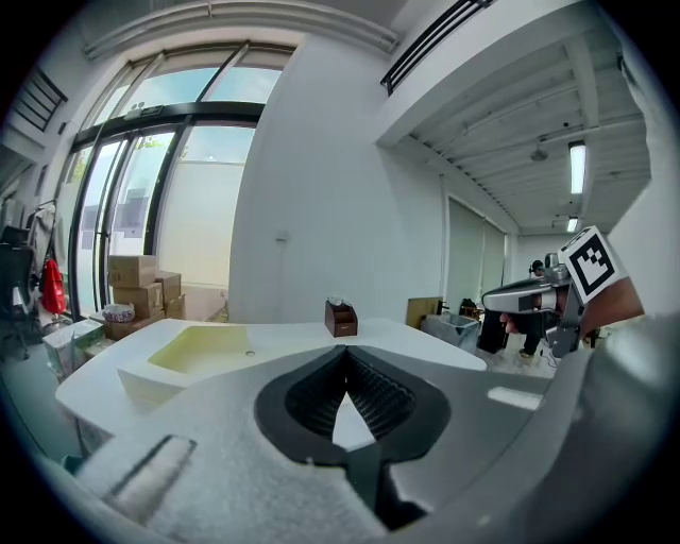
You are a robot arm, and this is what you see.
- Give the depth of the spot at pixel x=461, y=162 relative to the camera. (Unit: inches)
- 69.2 in.
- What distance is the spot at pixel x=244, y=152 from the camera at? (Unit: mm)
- 1280 mm.
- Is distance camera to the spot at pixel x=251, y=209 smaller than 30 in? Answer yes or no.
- No.
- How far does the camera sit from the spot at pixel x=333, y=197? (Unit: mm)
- 1319 mm.
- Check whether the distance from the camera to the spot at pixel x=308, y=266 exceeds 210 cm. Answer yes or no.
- No.
